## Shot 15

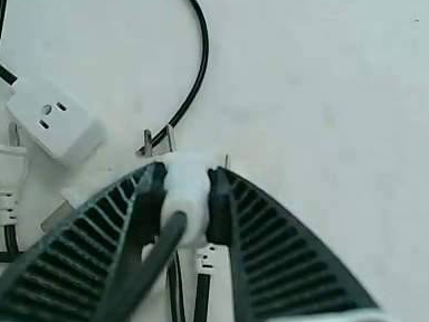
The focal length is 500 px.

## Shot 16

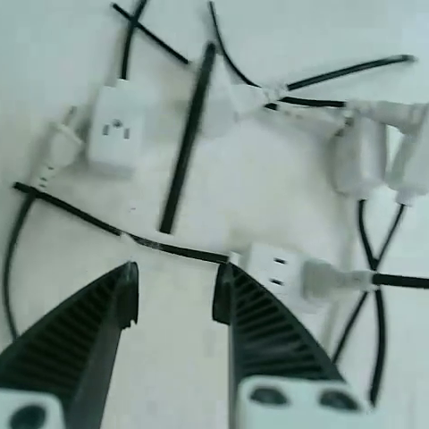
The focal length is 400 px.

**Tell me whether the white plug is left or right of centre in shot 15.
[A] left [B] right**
A

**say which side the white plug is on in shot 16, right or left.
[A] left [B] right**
B

